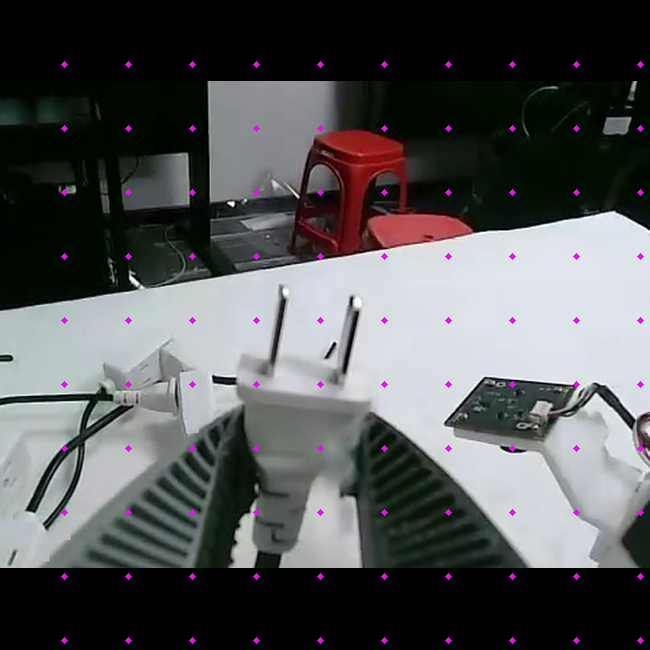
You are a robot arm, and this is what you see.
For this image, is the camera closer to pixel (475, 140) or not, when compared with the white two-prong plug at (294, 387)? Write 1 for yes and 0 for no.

0

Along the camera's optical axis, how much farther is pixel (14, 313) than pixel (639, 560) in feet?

0.8

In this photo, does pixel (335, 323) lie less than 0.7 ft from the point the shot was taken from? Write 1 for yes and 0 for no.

0

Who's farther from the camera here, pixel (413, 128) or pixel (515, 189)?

pixel (413, 128)

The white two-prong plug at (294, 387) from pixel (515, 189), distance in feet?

7.0

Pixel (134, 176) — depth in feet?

6.8

